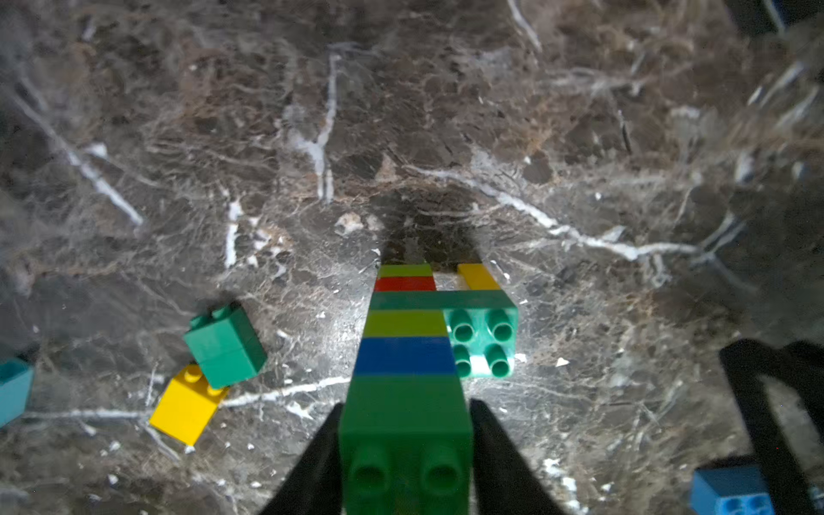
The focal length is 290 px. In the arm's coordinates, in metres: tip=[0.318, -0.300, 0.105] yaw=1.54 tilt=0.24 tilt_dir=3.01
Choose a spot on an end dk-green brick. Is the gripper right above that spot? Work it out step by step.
End dk-green brick: pixel (403, 428)
Spot straight below the gripper: (401, 299)
Gap right in the image ~ -0.001 m
Gap up in the image ~ 0.018 m (measured in the arm's xy plane; from this camera angle, the point appears below the landing spot)
Image right, in the arm's axes = (cos(yaw), sin(yaw)) = (cos(1.54), sin(1.54)) = (0.031, 1.000)
Image up, in the arm's axes = (-sin(yaw), cos(yaw)) = (-1.000, 0.031)
Move = gap right * image right + gap up * image up = -0.001 * (0.031, 1.000) + 0.018 * (-1.000, 0.031) = (-0.018, 0.000) m
Target = tip + move = (0.318, -0.300) + (-0.018, 0.000) = (0.300, -0.300) m
Length of the move = sqrt((-0.018)**2 + 0.000**2) = 0.018 m
Lined up (within 0.02 m)? 0.018 < 0.02, so yes
